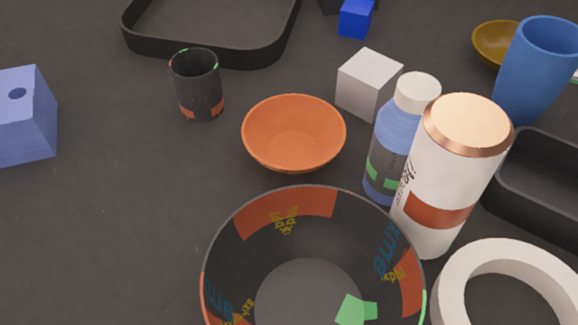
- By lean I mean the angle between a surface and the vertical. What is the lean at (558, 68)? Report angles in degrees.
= 1
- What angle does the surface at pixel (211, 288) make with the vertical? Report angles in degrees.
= 16
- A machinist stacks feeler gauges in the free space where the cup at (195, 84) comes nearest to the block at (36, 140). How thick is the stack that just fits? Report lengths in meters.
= 0.12
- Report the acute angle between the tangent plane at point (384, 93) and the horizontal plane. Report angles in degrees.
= 90
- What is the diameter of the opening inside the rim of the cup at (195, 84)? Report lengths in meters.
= 0.04
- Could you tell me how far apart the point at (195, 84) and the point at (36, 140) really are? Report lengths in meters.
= 0.15
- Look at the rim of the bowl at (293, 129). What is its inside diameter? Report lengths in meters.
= 0.09
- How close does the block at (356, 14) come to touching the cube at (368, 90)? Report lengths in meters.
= 0.08
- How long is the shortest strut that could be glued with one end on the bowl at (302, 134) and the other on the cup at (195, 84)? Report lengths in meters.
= 0.04
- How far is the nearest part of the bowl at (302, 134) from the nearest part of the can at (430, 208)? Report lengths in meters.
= 0.06
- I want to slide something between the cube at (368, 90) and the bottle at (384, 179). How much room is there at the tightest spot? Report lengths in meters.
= 0.05
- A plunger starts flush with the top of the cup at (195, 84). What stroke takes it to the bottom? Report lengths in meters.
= 0.05
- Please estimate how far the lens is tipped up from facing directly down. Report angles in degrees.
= 39
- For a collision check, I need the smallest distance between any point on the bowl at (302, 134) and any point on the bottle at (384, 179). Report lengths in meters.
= 0.02
